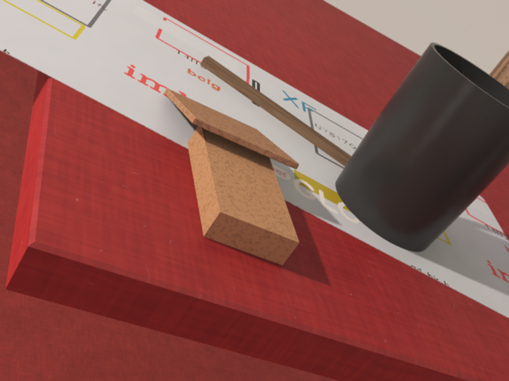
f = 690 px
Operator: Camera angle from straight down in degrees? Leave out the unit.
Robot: 65
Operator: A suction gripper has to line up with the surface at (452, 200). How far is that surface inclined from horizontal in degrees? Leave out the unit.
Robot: 87
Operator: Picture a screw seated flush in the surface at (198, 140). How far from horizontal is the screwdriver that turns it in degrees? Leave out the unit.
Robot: 0
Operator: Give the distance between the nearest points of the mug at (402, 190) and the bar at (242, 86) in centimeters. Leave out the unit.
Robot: 1.1
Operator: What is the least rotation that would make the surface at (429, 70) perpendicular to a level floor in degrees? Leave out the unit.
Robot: 0
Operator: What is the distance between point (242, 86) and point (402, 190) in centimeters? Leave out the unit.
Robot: 16.9
